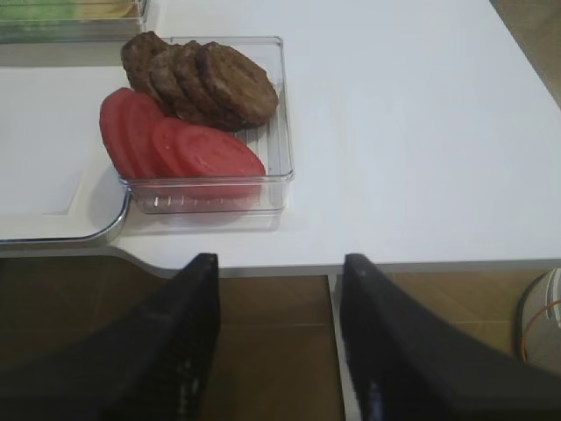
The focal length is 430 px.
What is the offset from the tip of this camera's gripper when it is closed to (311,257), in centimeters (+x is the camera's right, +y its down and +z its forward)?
(2.3, 2.3, 22.0)

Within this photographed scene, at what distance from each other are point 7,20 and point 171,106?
0.226 metres

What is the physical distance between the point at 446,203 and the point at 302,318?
86.1 centimetres

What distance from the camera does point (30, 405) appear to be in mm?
49

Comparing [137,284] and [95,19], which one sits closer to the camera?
[95,19]

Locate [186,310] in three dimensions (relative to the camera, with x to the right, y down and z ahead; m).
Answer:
(-0.019, 0.023, 0.086)

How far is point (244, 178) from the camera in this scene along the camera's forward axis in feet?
1.064

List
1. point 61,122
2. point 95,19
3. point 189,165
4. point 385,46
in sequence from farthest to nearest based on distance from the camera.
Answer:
point 385,46 > point 95,19 > point 61,122 > point 189,165

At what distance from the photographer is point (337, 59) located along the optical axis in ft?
1.660

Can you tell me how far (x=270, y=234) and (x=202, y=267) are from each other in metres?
0.250

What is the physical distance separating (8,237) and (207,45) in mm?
235

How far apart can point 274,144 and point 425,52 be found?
24.0 cm

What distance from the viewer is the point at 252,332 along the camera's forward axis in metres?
1.147

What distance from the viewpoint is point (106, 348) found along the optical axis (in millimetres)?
69

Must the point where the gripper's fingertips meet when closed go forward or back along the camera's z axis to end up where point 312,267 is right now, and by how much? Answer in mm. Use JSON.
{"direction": "forward", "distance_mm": 218}

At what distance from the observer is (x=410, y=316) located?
0.082 m

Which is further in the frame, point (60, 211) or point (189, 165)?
point (60, 211)

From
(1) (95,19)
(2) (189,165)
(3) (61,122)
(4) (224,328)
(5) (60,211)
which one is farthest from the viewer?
(4) (224,328)

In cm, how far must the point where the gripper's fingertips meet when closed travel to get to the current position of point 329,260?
22.3

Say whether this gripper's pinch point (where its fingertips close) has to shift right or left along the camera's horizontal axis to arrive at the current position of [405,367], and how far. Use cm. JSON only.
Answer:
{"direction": "right", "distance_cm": 1.9}

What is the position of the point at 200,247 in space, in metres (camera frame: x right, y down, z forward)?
(-0.067, 0.041, 0.345)

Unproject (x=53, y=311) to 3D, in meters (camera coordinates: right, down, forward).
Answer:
(-0.613, 0.307, 1.156)

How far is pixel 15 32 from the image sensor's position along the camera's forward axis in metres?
0.459

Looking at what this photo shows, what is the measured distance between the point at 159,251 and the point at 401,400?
11.67 inches

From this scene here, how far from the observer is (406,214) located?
0.371m

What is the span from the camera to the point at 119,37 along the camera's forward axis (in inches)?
18.63

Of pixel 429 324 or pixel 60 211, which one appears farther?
pixel 60 211
